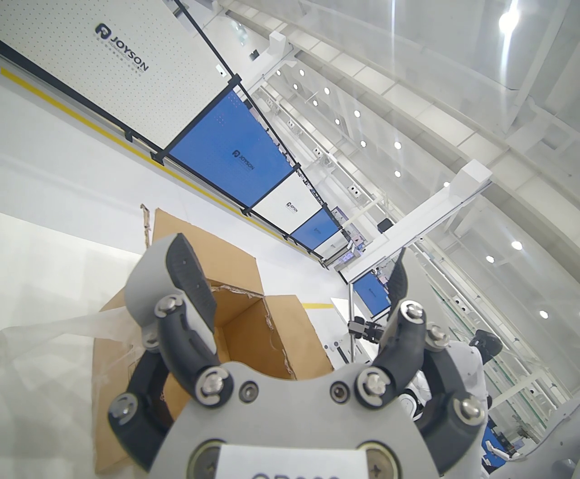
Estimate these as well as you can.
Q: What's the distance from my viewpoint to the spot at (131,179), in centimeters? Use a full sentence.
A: From where the picture was taken, the spot at (131,179) is about 167.0 centimeters away.
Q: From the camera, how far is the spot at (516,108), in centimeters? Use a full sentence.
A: Relative to the camera, the spot at (516,108) sits at a depth of 427.4 centimeters.
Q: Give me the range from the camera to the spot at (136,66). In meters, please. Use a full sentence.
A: Looking through the camera, the spot at (136,66) is about 1.612 meters away.
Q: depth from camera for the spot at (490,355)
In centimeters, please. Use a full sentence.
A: The spot at (490,355) is at a depth of 149.6 centimeters.
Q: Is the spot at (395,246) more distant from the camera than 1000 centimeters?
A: No.
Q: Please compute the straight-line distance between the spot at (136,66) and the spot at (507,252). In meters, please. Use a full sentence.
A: distance from the spot at (136,66) to the spot at (507,252) is roughly 8.637 meters
